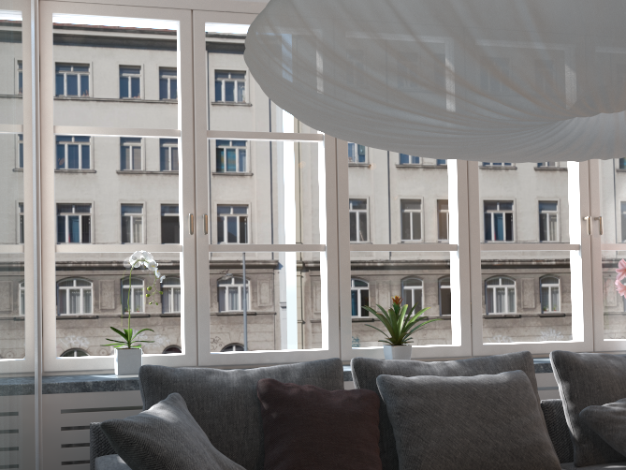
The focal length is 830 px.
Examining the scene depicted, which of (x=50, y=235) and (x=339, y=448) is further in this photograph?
(x=50, y=235)

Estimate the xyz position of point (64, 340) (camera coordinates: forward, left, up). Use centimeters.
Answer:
(5795, 1782, -753)

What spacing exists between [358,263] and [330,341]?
5065 cm

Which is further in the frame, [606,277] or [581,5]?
[606,277]

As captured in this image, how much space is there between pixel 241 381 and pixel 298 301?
51948 mm

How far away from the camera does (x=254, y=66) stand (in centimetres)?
165

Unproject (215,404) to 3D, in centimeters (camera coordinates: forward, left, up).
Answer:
(307, 37, -64)

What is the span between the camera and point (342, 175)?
13.2 ft

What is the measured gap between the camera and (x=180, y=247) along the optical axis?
3.76 m

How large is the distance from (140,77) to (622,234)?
111 ft

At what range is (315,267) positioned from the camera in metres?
55.1

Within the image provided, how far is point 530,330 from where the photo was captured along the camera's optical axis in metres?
51.2

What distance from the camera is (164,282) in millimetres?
58353

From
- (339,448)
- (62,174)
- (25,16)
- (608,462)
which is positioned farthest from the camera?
(62,174)

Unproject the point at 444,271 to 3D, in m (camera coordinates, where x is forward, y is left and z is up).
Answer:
(53.12, -8.27, -2.37)

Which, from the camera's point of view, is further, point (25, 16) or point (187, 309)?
point (187, 309)

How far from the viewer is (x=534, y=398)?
11.0 feet

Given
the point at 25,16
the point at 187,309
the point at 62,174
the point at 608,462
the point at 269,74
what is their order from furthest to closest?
the point at 62,174, the point at 187,309, the point at 608,462, the point at 25,16, the point at 269,74

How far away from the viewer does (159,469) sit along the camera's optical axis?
2569 mm

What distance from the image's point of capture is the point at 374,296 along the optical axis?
177ft

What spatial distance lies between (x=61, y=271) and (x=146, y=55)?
16.7 meters

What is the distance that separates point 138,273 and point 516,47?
5873 centimetres

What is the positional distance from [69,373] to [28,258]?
150 cm
